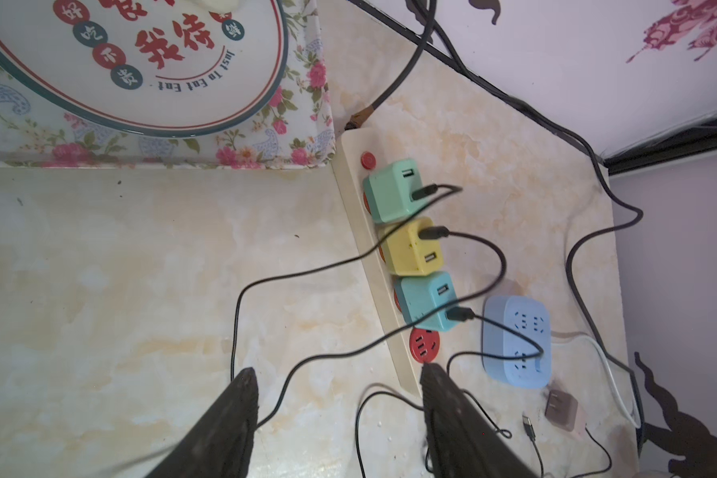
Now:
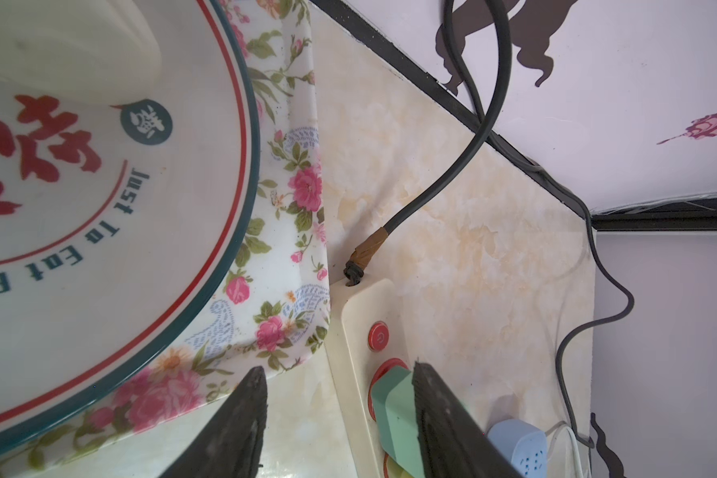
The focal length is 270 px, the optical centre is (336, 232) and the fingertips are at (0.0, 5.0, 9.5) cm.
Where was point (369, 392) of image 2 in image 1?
[363, 192]
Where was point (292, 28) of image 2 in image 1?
out of view
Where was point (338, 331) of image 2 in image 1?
[340, 153]
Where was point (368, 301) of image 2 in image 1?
[359, 137]
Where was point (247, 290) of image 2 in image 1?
[285, 128]
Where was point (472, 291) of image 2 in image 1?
[458, 180]
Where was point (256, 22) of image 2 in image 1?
out of view
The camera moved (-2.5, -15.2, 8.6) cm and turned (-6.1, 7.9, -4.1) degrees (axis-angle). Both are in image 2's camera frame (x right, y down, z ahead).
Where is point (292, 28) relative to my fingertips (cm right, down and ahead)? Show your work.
Match in image 1: out of view, so can't triangulate
Depth by eye ≈ 15.7 cm
Right of the camera ≈ -2.6 cm
Down from the camera ≈ -11.1 cm
From the fingertips = (right, down, depth) - fingertips = (-2.6, -11.1, 15.7) - (0.0, 5.0, 9.5) = (-2.6, -16.1, 6.2) cm
If I closed now, would that point be between the fingertips? no
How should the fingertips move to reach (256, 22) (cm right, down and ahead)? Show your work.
Match in image 1: out of view, so can't triangulate
Depth by eye ≈ 15.1 cm
Right of the camera ≈ -4.5 cm
Down from the camera ≈ -11.0 cm
From the fingertips = (right, down, depth) - fingertips = (-4.5, -11.0, 15.1) - (0.0, 5.0, 9.5) = (-4.5, -16.0, 5.6) cm
If I closed now, would that point be between the fingertips? no
